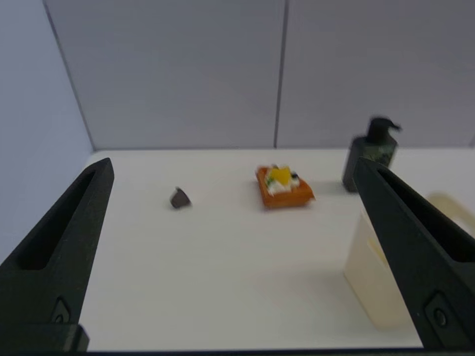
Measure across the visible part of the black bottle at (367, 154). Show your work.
Actual size ≈ 6.7 cm
Endpoints: (350, 148), (390, 162)
Size in the image = √((390 − 350)² + (162 − 148)²) = 42 px
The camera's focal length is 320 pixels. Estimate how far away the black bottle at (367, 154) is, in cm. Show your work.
Depth = focal length × actual size ÷ size in the image = 320 × 6.7 ÷ 42 = 51.0 cm
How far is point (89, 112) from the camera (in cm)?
66.3
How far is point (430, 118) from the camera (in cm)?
62.8
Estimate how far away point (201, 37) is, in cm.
55.9
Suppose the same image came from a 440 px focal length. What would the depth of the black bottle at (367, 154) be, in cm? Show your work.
Depth = focal length × actual size ÷ size in the image = 440 × 6.7 ÷ 42 = 70.2 cm
